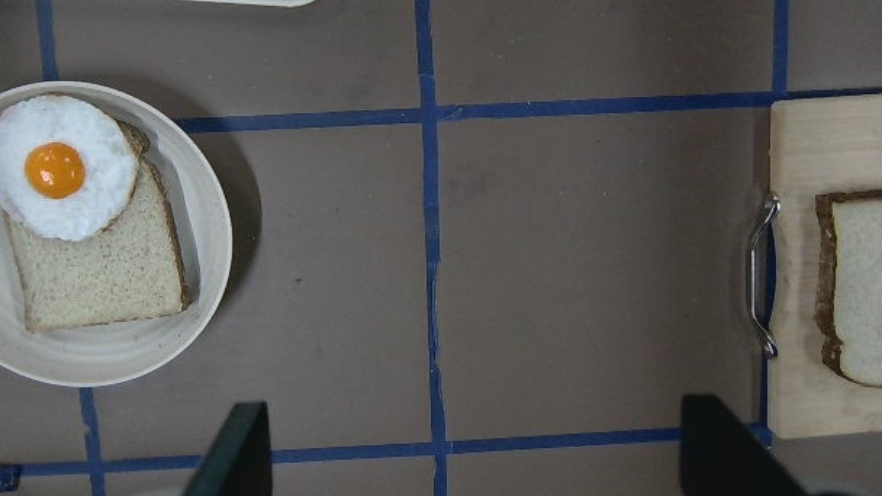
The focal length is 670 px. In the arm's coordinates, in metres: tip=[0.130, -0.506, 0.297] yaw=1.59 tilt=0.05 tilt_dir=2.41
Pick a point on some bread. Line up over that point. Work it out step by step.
Bread: pixel (847, 315)
Spot straight below the gripper: (426, 221)
Error right in the picture ≈ 0.278 m
Error up in the picture ≈ -0.067 m
Picture right, in the arm's axes = (cos(yaw), sin(yaw)) = (cos(1.59), sin(1.59)) = (-0.019, 1.000)
Picture up, in the arm's axes = (-sin(yaw), cos(yaw)) = (-1.000, -0.019)
Move = error right × picture right + error up × picture up = 0.278 × (-0.019, 1.000) + (-0.067) × (-1.000, -0.019) = (0.062, 0.279) m
Target = tip + move = (0.130, -0.506) + (0.062, 0.279) = (0.192, -0.227) m
Length of the move = √(0.062² + 0.279²) = 0.286 m
Lined up already (within 0.02 m)? 0.286 ≥ 0.02, so no
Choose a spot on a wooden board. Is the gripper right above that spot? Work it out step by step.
Wooden board: pixel (826, 147)
Spot straight below the gripper: (426, 221)
Error right in the picture ≈ 0.264 m
Error up in the picture ≈ 0.045 m
Picture right, in the arm's axes = (cos(yaw), sin(yaw)) = (cos(1.59), sin(1.59)) = (-0.019, 1.000)
Picture up, in the arm's axes = (-sin(yaw), cos(yaw)) = (-1.000, -0.019)
Move = error right × picture right + error up × picture up = 0.264 × (-0.019, 1.000) + 0.045 × (-1.000, -0.019) = (-0.050, 0.263) m
Target = tip + move = (0.130, -0.506) + (-0.050, 0.263) = (0.080, -0.243) m
Length of the move = √((-0.050)² + 0.263²) = 0.268 m
Lined up (within 0.02 m)? 0.268 ≥ 0.02, so no
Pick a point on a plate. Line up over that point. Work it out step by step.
Plate: pixel (87, 357)
Spot straight below the gripper: (426, 221)
Error right in the picture ≈ -0.231 m
Error up in the picture ≈ -0.086 m
Picture right, in the arm's axes = (cos(yaw), sin(yaw)) = (cos(1.59), sin(1.59)) = (-0.019, 1.000)
Picture up, in the arm's axes = (-sin(yaw), cos(yaw)) = (-1.000, -0.019)
Move = error right × picture right + error up × picture up = -0.231 × (-0.019, 1.000) + (-0.086) × (-1.000, -0.019) = (0.090, -0.229) m
Target = tip + move = (0.130, -0.506) + (0.090, -0.229) = (0.220, -0.735) m
Length of the move = √(0.090² + (-0.229)²) = 0.246 m
Lined up already (within 0.02 m)? 0.246 ≥ 0.02, so no
